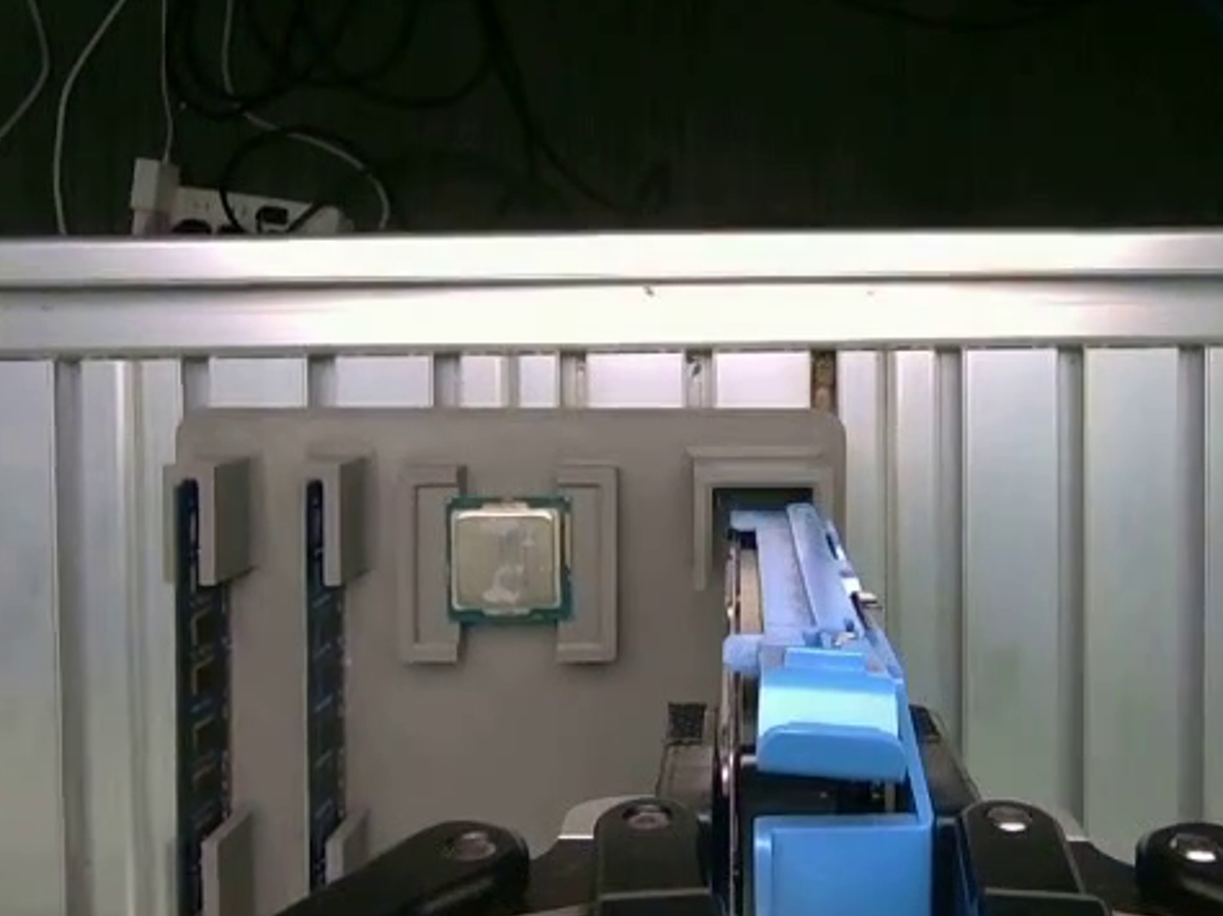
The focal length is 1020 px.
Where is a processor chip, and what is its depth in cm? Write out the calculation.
Pixel: (512, 561)
Edges: (506, 498), (509, 619)
Span in the image = sqrt((509 - 506)^2 + (619 - 498)^2) = 121 px
Actual span ≈ 3.7 cm
Distance from the camera = focal length * actual span / span in the image = 1020 * 3.7 / 121 = 31.2 cm
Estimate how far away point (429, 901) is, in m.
0.10
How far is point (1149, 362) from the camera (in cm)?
33.0
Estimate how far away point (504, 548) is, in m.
0.30
